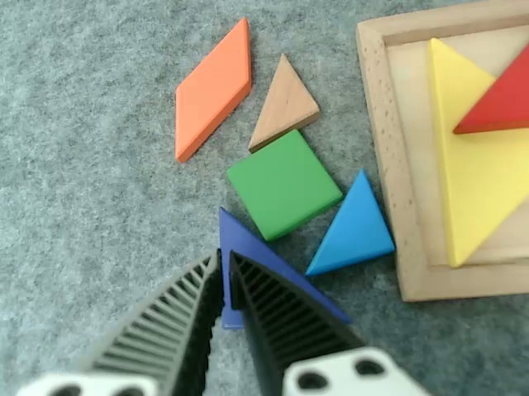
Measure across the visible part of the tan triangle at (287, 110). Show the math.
Real size ≈ 2.3 cm
Endpoints: (264, 102), (314, 120)
Apparent size = √((314 − 264)² + (120 − 102)²) = 53 px
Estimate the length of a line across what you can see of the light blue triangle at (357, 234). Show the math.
Real size ≈ 2.3 cm
Endpoints: (332, 221), (390, 252)
Apparent size = √((390 − 332)² + (252 − 221)²) = 66 px
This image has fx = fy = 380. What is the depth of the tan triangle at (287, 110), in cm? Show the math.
Distance = focal length × real size ÷ apparent size = 380 × 2.3 ÷ 53 = 16.5 cm
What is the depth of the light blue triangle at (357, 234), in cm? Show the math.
Distance = focal length × real size ÷ apparent size = 380 × 2.3 ÷ 66 = 13.2 cm
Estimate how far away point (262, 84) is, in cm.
17.4
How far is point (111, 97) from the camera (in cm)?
18.4
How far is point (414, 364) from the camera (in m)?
0.138
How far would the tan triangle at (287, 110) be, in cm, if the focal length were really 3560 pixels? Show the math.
Distance = focal length × real size ÷ apparent size = 3560 × 2.3 ÷ 53 = 154.5 cm
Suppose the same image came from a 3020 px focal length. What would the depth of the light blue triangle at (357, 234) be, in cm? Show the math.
Distance = focal length × real size ÷ apparent size = 3020 × 2.3 ÷ 66 = 105.2 cm
